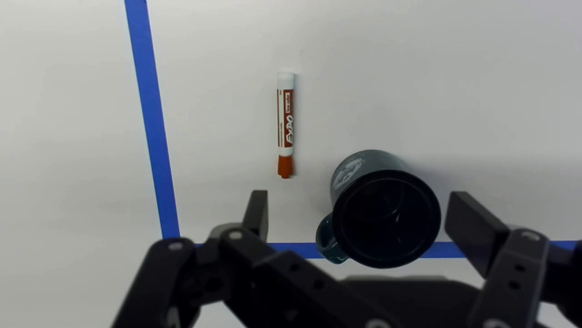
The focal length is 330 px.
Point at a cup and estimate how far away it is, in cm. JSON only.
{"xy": [380, 227], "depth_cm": 38.4}
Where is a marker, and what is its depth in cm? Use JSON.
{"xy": [285, 78], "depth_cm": 36.6}
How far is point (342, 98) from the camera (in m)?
0.374
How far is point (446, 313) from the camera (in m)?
0.083
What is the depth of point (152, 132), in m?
0.394
